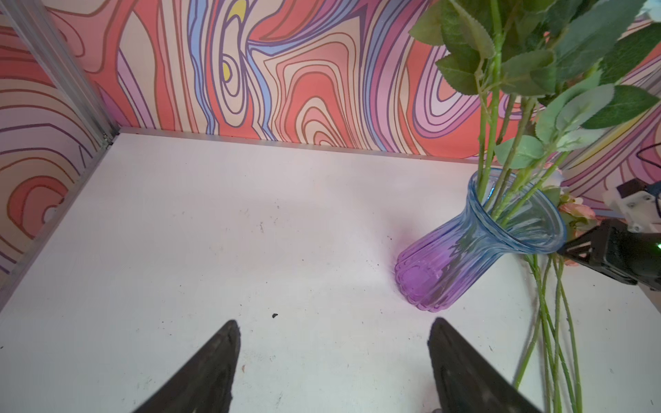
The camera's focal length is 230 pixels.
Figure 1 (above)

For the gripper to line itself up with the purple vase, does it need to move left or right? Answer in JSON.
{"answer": "right"}
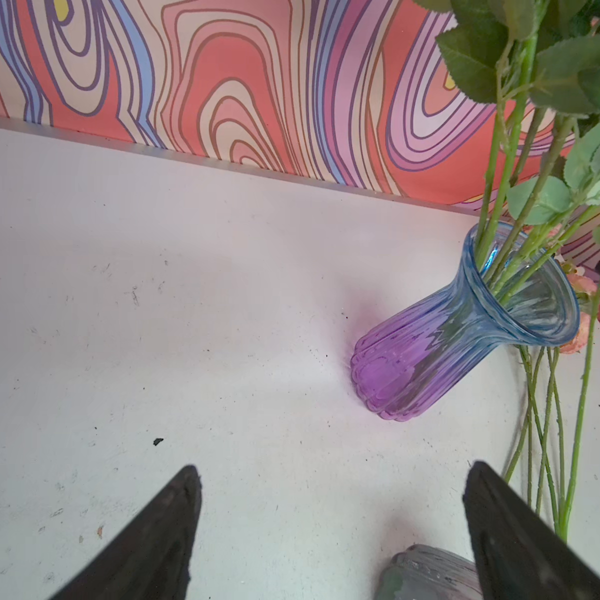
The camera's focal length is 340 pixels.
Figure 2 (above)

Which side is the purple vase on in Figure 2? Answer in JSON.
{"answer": "right"}
